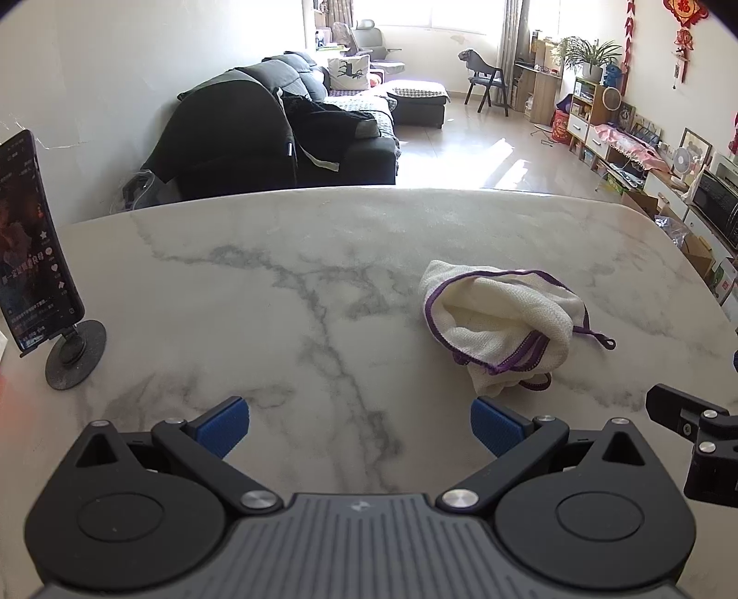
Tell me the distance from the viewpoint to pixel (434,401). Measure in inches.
Approximately 8.4 inches
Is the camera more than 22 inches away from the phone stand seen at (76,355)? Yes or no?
No
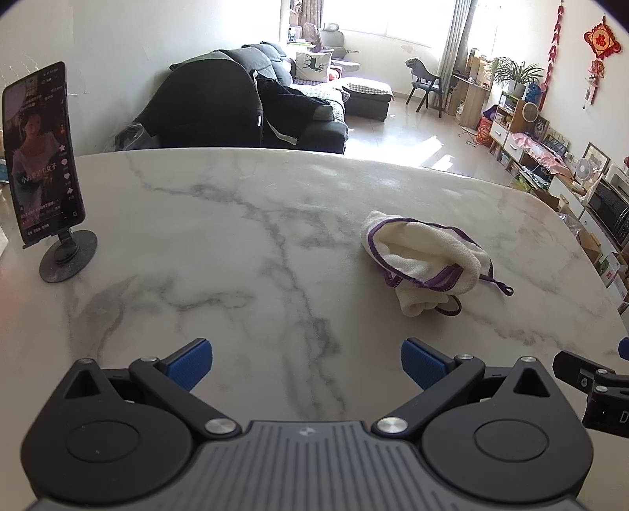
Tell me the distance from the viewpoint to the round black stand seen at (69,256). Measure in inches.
Approximately 9.5 inches
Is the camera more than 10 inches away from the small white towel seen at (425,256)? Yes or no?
No
